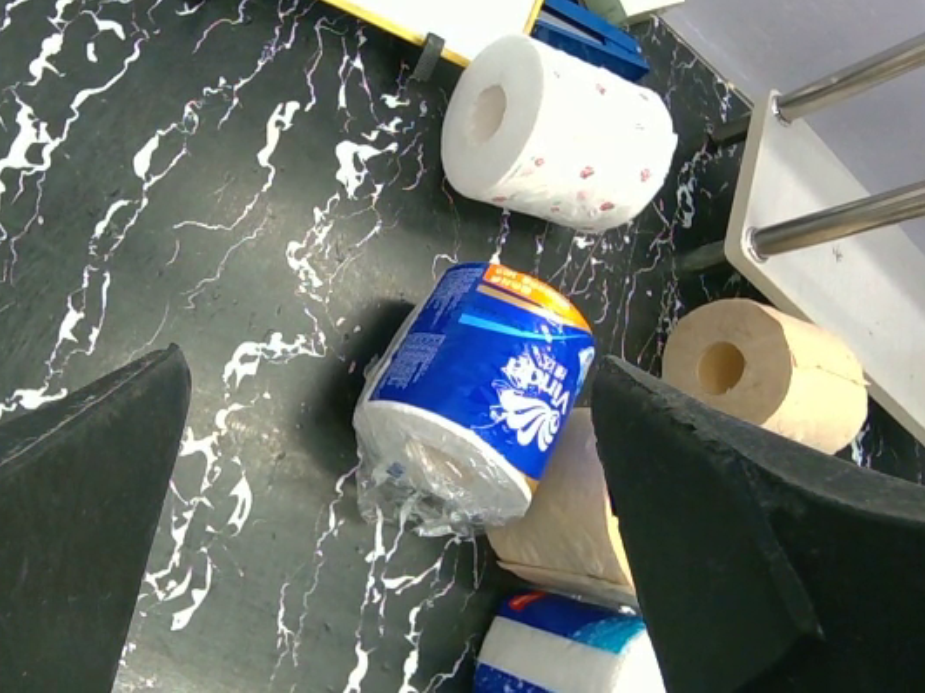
If the robot grabbed the tan roll seen at <763, 366> when it meant to grab the white roll seen at <554, 140>, did it err to the right or left?
Right.
If I want a cropped picture showing the white roll seen at <554, 140> without the tan roll seen at <763, 366>, should I cut from the right or left side?
Right.
